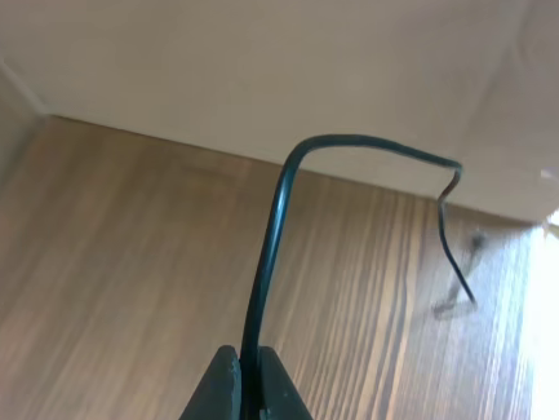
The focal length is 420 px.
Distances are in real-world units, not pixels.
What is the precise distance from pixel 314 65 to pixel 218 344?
35.5 centimetres

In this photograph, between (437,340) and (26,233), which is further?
(26,233)

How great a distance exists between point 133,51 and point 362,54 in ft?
0.909

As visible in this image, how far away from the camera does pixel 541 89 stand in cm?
37.8

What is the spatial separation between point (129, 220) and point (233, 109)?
234 millimetres

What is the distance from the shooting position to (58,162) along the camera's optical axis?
677 mm

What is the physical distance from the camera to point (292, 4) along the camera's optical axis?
37.8cm

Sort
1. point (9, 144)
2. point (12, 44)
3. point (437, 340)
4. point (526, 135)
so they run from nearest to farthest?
point (526, 135), point (437, 340), point (12, 44), point (9, 144)

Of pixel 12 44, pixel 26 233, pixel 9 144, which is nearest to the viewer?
pixel 12 44

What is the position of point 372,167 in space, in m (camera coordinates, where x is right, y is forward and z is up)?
(0.125, 0.583, 0.058)

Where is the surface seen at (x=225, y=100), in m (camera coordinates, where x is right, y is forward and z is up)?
(-0.070, 0.534, 0.140)

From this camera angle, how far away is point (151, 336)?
1.778 feet

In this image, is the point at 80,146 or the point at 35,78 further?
the point at 80,146

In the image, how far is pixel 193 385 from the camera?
0.513 m

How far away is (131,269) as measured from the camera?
1.920ft

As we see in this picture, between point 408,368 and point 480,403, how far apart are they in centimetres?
8.4

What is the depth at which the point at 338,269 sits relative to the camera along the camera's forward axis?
570mm

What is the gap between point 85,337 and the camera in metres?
0.545

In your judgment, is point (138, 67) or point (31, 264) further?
point (31, 264)

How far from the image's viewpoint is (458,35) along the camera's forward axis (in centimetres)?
35.7

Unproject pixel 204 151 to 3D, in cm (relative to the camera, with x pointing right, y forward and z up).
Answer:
(-12.1, 66.8, 9.3)

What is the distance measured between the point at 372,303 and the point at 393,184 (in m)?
0.172

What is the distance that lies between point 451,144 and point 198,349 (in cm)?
39.2
